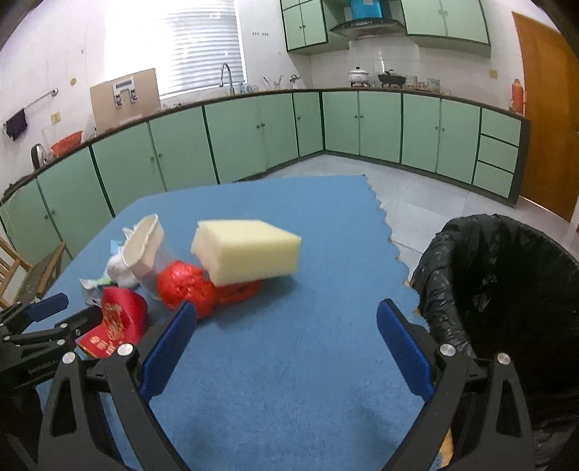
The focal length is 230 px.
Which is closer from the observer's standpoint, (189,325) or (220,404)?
(189,325)

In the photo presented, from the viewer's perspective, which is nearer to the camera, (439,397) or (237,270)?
(439,397)

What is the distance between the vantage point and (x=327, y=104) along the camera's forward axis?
6.953ft

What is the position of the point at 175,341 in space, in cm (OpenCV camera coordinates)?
(-4.8, 4.4, 8.1)

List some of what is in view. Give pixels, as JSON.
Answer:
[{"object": "black bag", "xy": [512, 280]}]

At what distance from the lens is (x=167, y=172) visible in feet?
4.62

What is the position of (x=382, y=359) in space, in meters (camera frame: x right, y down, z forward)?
(0.069, 0.091, 0.142)

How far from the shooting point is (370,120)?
188.1cm

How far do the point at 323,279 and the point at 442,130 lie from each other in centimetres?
192.7

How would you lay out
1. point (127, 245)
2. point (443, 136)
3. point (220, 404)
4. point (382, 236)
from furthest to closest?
point (443, 136) → point (382, 236) → point (127, 245) → point (220, 404)

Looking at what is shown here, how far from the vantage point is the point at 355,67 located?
2060mm

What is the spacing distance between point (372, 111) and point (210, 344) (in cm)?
221.7

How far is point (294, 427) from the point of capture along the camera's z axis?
0.361 ft

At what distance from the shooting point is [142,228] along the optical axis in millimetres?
196

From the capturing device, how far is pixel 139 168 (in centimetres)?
125.1

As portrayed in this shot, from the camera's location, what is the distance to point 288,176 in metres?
1.95

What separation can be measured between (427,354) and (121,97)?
190.2 centimetres

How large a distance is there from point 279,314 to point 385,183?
1708 millimetres
